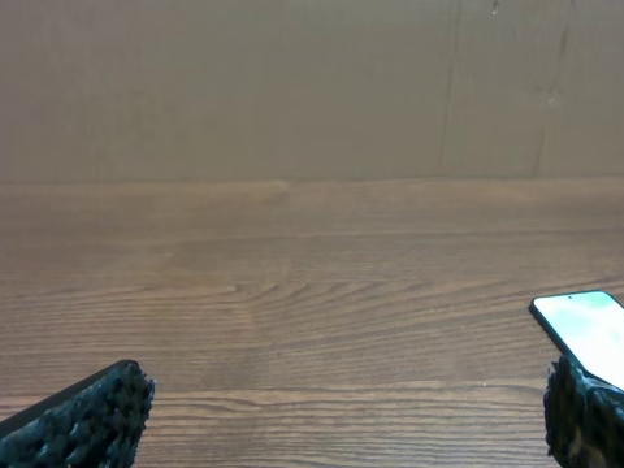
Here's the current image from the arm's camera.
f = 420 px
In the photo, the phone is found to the right of the gripper.
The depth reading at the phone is 34 cm.
